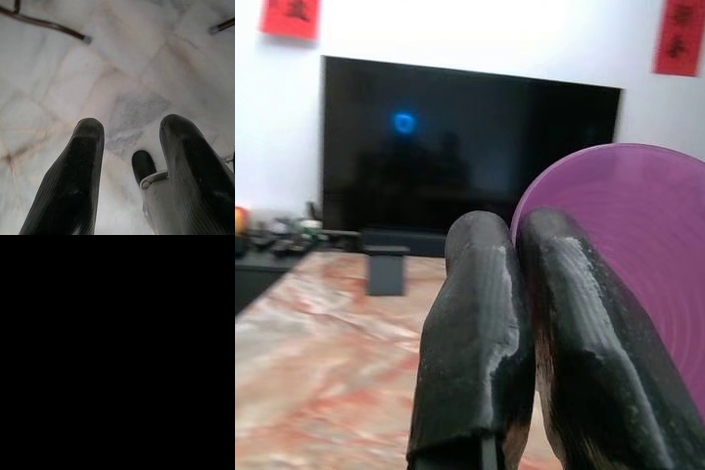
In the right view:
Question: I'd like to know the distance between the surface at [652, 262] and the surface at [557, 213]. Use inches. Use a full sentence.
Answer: The actual distance between the surface at [652, 262] and the surface at [557, 213] is close to 2.2 inches.

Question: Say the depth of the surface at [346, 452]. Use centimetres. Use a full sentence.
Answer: From where the picture was taken, the surface at [346, 452] is about 33.2 centimetres away.

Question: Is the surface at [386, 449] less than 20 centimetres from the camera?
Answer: no

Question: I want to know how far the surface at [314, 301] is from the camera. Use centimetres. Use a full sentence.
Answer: The distance between the lens and the surface at [314, 301] is 63.2 centimetres.

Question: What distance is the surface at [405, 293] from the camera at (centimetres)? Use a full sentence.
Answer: The estimated depth of the surface at [405, 293] from the camera is 74.4 centimetres.

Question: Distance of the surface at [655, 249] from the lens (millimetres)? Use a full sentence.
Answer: From the viewpoint of this photo, the surface at [655, 249] is 126 millimetres away.

